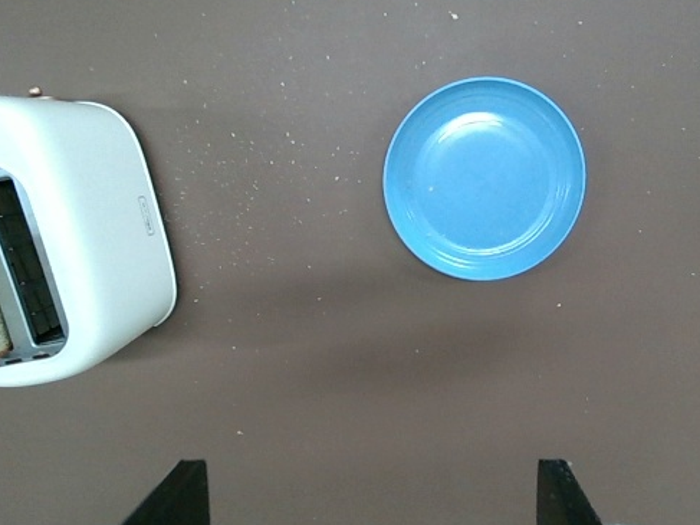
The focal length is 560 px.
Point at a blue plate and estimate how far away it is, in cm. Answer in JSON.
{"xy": [483, 174], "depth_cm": 55.7}
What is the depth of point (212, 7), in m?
0.528
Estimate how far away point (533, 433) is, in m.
0.627
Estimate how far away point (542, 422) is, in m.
0.624
